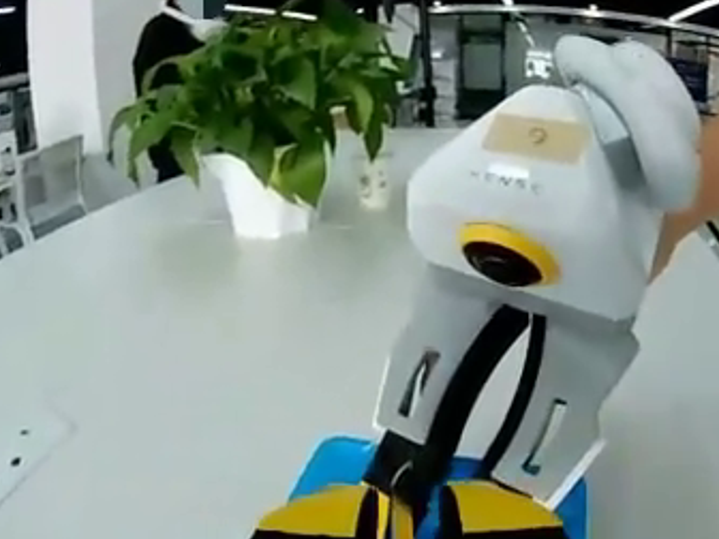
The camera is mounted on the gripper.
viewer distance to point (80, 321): 44cm
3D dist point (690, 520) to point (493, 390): 17cm
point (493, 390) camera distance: 30cm
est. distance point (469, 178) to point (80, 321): 49cm
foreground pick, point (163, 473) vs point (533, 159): point (533, 159)
